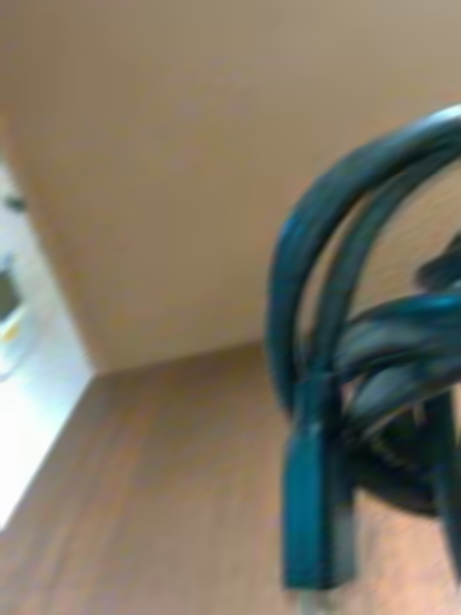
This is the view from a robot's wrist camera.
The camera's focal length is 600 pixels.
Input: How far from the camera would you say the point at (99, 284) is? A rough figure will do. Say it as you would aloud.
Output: ninety-six centimetres
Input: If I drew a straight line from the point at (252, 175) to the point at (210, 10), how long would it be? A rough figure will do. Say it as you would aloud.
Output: twenty-three centimetres
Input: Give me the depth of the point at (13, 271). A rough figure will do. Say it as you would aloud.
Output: eighty-four centimetres
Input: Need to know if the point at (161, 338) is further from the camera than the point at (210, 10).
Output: yes
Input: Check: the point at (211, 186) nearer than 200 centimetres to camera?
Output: yes
